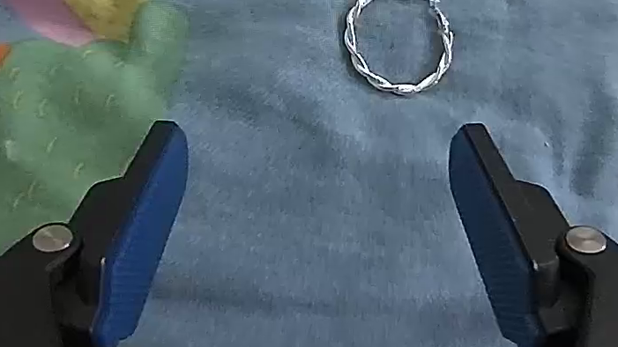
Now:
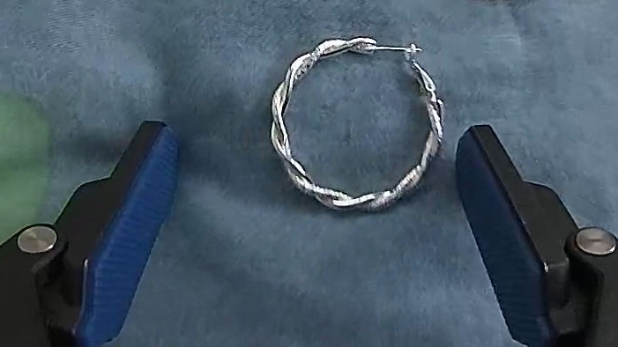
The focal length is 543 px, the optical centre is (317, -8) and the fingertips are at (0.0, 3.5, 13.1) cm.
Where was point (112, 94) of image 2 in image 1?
[239, 6]
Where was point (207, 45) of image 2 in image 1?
out of view
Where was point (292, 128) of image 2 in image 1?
[357, 35]
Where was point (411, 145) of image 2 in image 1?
[431, 58]
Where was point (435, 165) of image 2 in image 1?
[446, 75]
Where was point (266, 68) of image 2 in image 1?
out of view
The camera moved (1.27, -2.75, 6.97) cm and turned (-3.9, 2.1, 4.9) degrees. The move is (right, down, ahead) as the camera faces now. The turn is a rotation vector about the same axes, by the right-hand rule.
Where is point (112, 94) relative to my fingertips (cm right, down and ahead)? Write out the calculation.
In image 1: (239, 6)
Lens distortion: large, but it mostly cancels out here
Without the rotation = (239, 6) rotated by (3.9, -2.1, -4.9) degrees = (218, -23)
Parallax in y = -23 - 94 = -117 px
Pixels from centre = -23 - (-8) = -15 px
Depth = (focal length * move down - pixels from centre * move ahead) / parallax = (543 * (-2.75) - (-15) * 6.97) / (-117) = (-1493.25 - (-104.55)) / (-117) = -1388.7 / (-117) = 11.9 cm
Right of the camera: about -4.7 cm
Down from the camera: about 2.4 cm
Offset = (right, down, depth) - fingertips = (-4.7, 2.4, 11.9) - (0.0, 3.5, 13.1) = (-4.7, -1.1, -1.2) cm
Is that point where the fingertips would close? maybe
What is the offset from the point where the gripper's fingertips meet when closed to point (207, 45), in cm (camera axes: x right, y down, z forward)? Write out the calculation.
In image 1: out of view, so can't triangulate
Estimated depth: about 12.1 cm
Right of the camera = (x - centre x) * depth / focal length = (207 - 317) * 12.1 / 543 = -2.5 cm
Down from the camera = (y - centre y) * depth / focal length = (45 - (-8)) * 12.1 / 543 = 1.2 cm
Offset = (right, down, depth) - fingertips = (-2.5, 1.2, 12.1) - (0.0, 3.5, 13.1) = (-2.5, -2.3, -1.0) cm
Is that point where the fingertips would close? no
